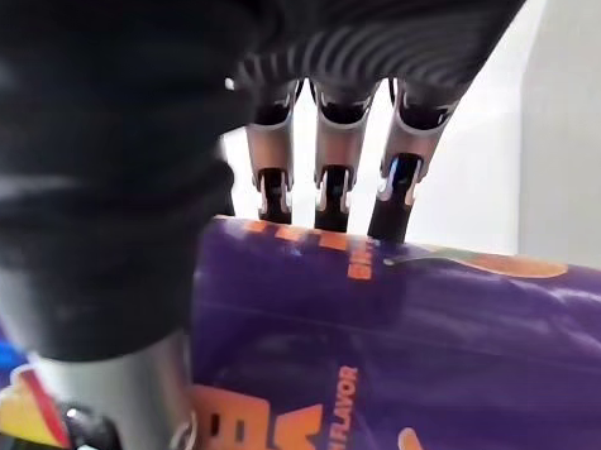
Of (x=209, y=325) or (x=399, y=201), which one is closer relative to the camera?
(x=209, y=325)

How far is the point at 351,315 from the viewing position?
9.4cm

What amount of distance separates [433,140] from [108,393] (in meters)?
0.111

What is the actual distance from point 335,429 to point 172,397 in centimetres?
4.0

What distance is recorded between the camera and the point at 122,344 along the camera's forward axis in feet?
0.189

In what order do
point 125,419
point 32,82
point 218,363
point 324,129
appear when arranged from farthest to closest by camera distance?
point 324,129, point 218,363, point 125,419, point 32,82

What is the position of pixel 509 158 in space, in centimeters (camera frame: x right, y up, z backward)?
(29.7, 9.2, -58.3)

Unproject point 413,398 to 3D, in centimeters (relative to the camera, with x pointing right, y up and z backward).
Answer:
(2.6, -4.0, -8.6)

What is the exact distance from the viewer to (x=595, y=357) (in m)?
0.089

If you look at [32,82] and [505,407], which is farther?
[505,407]

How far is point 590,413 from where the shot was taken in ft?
0.276

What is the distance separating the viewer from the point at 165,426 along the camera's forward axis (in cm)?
7.0

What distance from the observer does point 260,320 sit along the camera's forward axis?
0.093m

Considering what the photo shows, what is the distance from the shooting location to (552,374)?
8.7 centimetres

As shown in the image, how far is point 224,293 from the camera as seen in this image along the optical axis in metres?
0.096

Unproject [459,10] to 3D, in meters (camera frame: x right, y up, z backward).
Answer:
(0.025, 0.034, -0.067)

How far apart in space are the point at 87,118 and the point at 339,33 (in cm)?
4.5

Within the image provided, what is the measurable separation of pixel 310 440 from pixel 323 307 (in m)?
0.032

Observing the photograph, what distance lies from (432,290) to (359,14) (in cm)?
6.5

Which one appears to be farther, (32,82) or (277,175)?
(277,175)

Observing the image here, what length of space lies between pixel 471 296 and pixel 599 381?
0.104 ft

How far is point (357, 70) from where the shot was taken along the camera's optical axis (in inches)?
3.12

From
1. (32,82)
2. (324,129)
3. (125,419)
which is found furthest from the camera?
(324,129)
